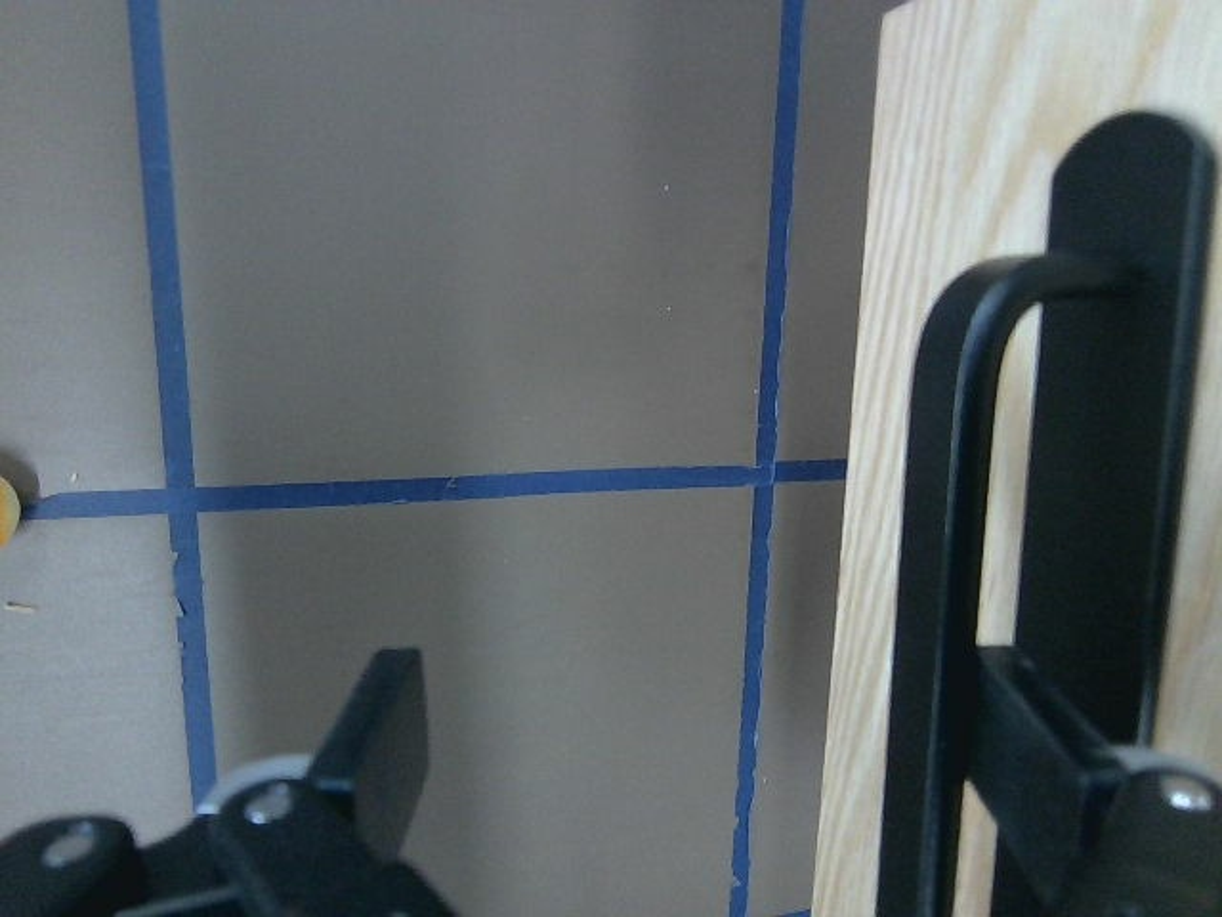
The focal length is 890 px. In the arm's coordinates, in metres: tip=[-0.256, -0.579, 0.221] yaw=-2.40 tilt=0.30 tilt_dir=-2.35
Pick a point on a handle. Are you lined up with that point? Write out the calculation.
Handle: pixel (957, 574)
Going straight down, the gripper lands at: (508, 453)
Gap right in the picture: about 0.029 m
Gap up in the picture: about 0.025 m, after correcting for the viewing angle (in raw pixels, the point is below the landing spot)
Picture right, in the arm's axes = (cos(yaw), sin(yaw)) = (cos(-2.40), sin(-2.40)) = (-0.737, -0.675)
Picture up, in the arm's axes = (-sin(yaw), cos(yaw)) = (0.675, -0.737)
Move = gap right * picture right + gap up * picture up = 0.029 * (-0.737, -0.675) + 0.025 * (0.675, -0.737) = (-0.004, -0.038) m
New position = tip + move = (-0.256, -0.579) + (-0.004, -0.038) = (-0.260, -0.617) m
Distance to move = sqrt((-0.004)^2 + (-0.038)^2) = 0.038 m
Lined up (within 0.02 m)? 0.038 >= 0.02, so no
